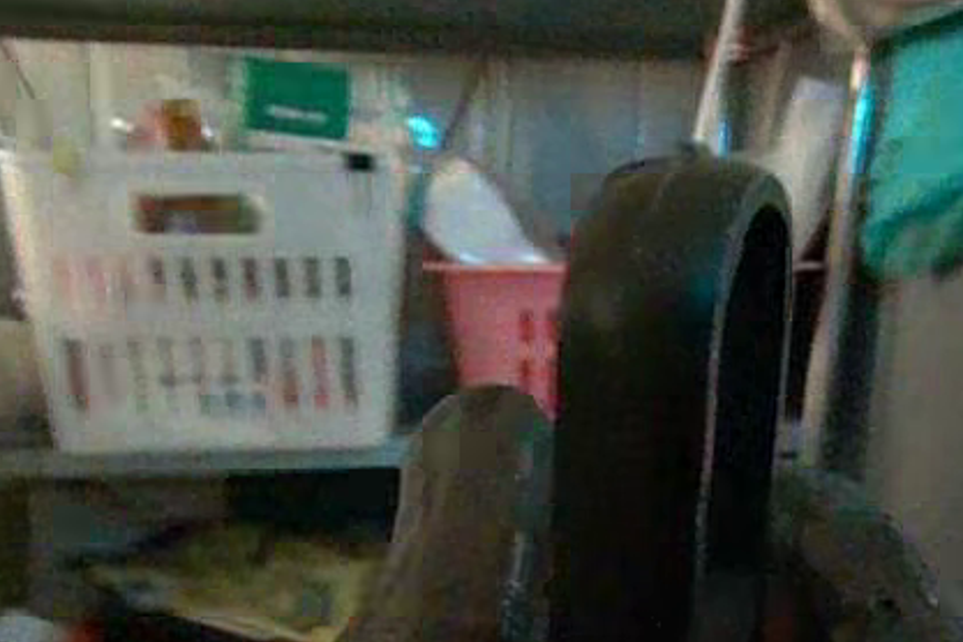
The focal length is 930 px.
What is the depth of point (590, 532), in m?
0.062
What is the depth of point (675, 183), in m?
0.066
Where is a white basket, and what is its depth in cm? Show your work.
Pixel: (250, 338)
Opposite edges: (27, 302), (399, 300)
Size in the image = √((399 - 27)² + (302 - 300)²) = 372 px
Physical size ≈ 22.7 cm
Distance from the camera = focal length · physical size / size in the image = 930 · 22.7 / 372 = 56.8 cm
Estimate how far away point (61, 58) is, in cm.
85.0
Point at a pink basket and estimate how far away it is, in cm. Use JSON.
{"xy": [502, 305], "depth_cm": 64.7}
